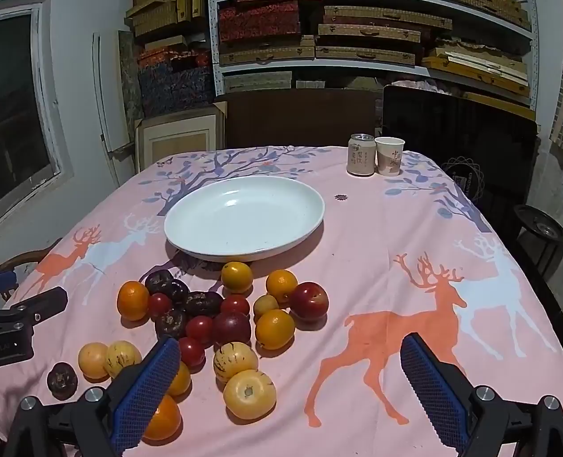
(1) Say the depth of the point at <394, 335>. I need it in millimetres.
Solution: 251
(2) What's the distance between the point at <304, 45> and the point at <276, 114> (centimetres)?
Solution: 43.3
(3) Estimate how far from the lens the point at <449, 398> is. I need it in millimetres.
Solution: 58
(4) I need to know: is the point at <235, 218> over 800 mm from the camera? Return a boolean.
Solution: false
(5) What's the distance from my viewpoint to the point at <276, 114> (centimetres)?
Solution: 144.2
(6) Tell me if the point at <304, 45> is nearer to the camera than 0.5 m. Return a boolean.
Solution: false
